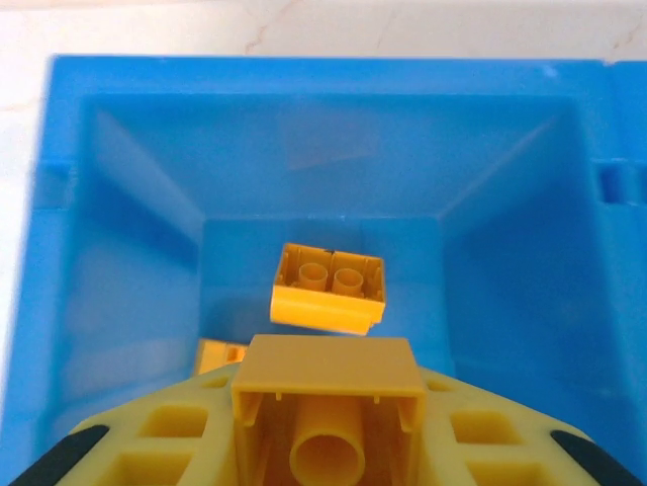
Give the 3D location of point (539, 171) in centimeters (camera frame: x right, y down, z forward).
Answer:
(6.8, -2.2, 12.3)

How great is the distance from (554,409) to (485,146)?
85mm

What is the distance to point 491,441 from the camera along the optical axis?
0.218 ft

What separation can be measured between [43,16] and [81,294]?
0.217 metres

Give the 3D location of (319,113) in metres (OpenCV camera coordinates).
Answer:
(0.000, -0.036, 0.112)

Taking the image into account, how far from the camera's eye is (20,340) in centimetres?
8.8

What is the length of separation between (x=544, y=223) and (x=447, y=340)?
9.2 cm

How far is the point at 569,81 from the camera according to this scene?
0.108 metres

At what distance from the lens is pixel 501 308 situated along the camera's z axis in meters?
0.150

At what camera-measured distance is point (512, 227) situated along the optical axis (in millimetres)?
141

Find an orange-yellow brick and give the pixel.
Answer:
(329,396)

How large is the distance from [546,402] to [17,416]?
14.2 cm

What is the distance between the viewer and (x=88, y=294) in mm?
102

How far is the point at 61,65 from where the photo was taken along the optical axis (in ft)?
0.334

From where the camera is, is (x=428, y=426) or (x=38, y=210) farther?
(x=38, y=210)

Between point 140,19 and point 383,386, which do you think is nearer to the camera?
point 383,386

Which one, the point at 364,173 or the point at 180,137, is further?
the point at 364,173

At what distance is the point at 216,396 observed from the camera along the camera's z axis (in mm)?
74
